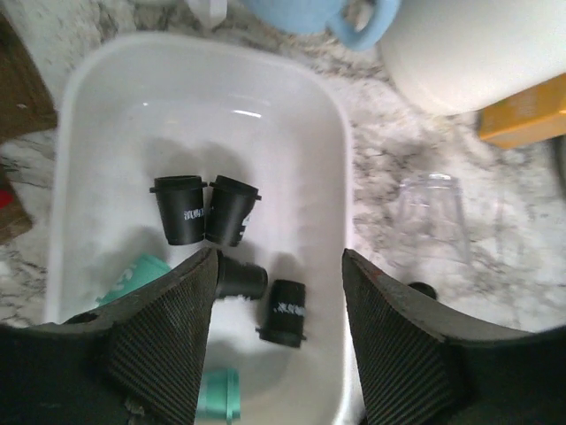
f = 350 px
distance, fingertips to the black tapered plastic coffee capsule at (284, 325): 0.100 m.
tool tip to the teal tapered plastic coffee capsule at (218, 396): 0.121 m.
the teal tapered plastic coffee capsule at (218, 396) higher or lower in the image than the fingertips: Lower.
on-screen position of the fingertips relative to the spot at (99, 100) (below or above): Below.
